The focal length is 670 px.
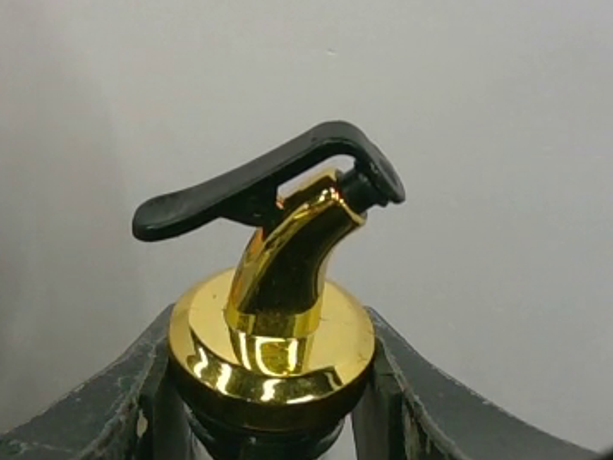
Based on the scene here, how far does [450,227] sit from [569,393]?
0.320ft

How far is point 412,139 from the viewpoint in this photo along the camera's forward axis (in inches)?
12.36

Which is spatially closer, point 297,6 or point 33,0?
point 297,6

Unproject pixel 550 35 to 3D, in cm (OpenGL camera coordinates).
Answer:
(9.7, 7.8, -27.1)

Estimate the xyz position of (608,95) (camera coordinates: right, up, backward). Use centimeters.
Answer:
(11.9, 5.3, -27.0)

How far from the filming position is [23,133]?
434 millimetres

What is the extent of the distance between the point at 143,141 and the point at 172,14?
77 millimetres

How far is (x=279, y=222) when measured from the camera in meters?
0.09

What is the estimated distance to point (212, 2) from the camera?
0.34m

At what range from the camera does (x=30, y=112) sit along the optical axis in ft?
1.39

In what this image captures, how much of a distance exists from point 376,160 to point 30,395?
0.53m

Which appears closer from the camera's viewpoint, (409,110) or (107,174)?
(409,110)

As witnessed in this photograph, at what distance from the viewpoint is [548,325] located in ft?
1.03

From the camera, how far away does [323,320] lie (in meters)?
0.11

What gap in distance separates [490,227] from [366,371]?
0.705 feet

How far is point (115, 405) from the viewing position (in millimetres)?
90

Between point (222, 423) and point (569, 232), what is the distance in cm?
23.2

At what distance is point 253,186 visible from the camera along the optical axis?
3.53 inches

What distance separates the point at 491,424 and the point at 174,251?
0.34 metres

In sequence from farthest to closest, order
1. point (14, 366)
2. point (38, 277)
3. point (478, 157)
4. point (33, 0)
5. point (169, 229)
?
1. point (14, 366)
2. point (38, 277)
3. point (33, 0)
4. point (478, 157)
5. point (169, 229)

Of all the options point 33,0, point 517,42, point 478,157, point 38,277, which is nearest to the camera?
point 517,42

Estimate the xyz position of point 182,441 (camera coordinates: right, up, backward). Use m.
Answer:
(-0.022, -0.038, -0.120)
